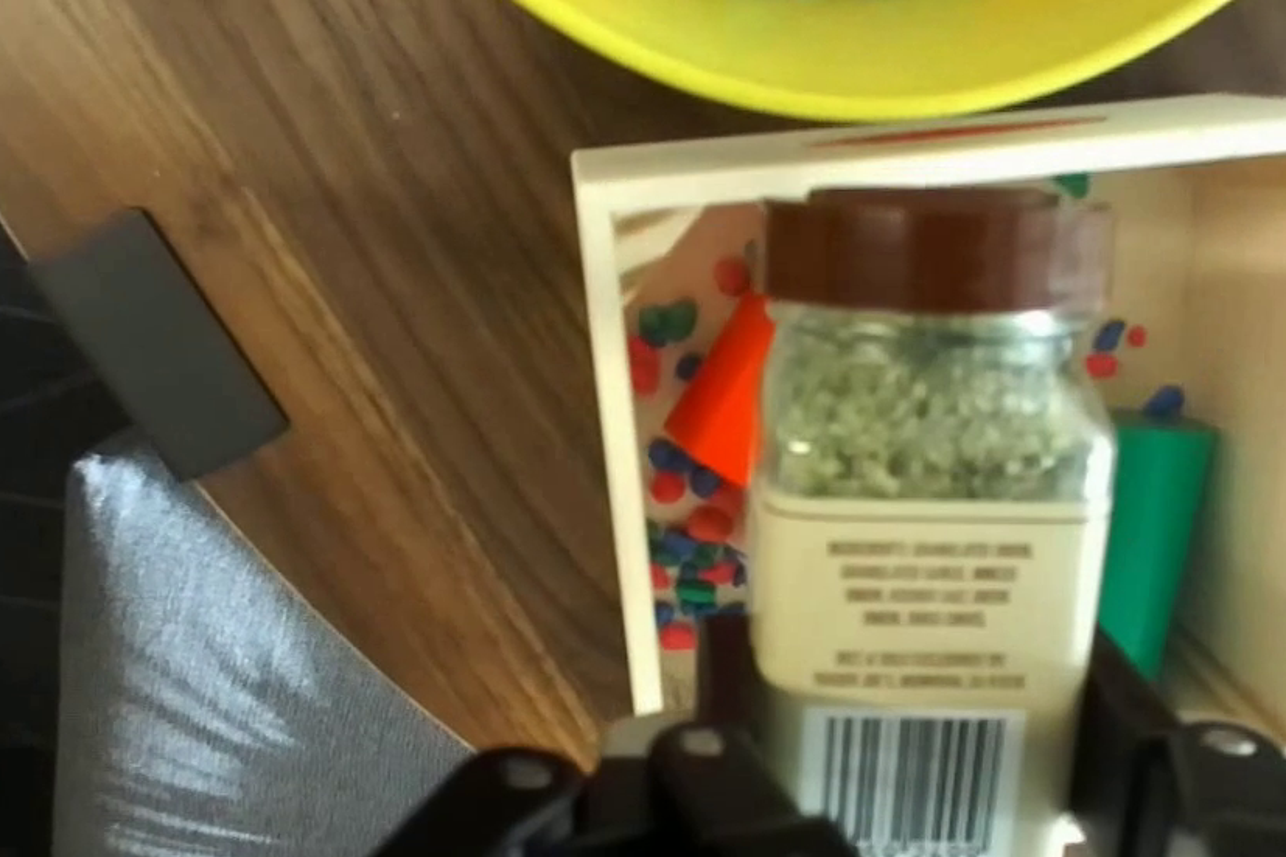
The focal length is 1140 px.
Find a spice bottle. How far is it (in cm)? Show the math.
Position in the image: (929, 515)
Endpoints: (753, 548), (1100, 568)
Apparent size = √((1100 - 753)² + (568 - 548)²) = 348 px
Real size ≈ 4.2 cm
Depth = focal length · real size / apparent size = 1140 · 4.2 / 348 = 13.8 cm
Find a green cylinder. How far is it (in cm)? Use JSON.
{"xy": [1163, 445], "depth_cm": 22.6}
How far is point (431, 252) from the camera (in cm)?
22.8
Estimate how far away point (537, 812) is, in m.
0.111
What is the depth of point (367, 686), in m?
0.995
